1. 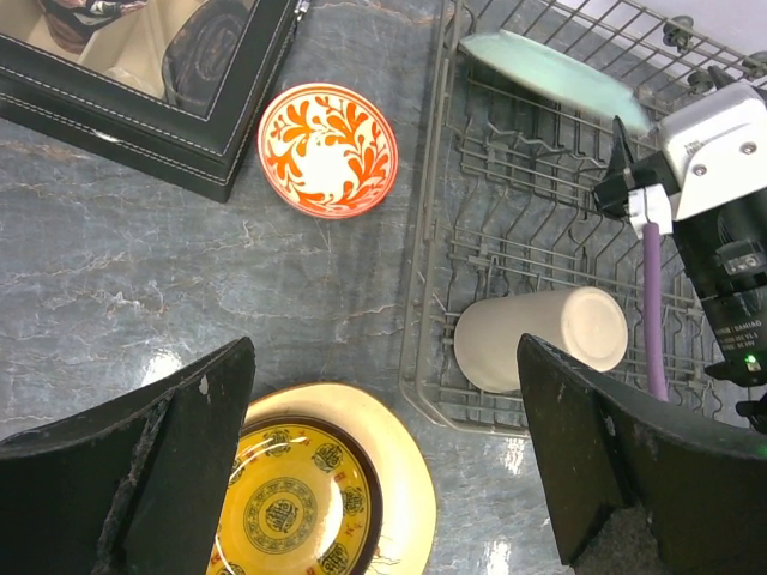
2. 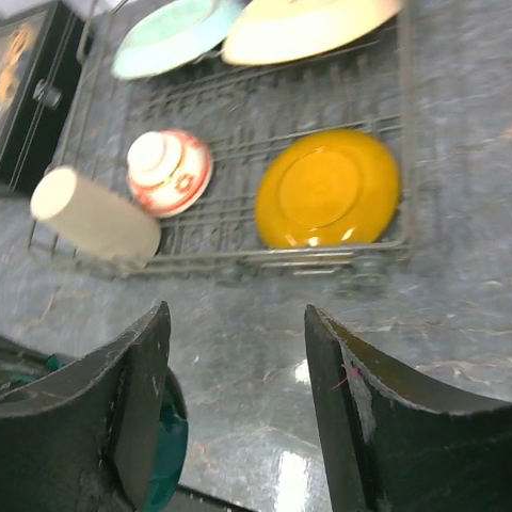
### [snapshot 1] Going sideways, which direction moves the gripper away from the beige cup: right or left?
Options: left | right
left

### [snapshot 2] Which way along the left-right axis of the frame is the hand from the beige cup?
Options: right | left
right

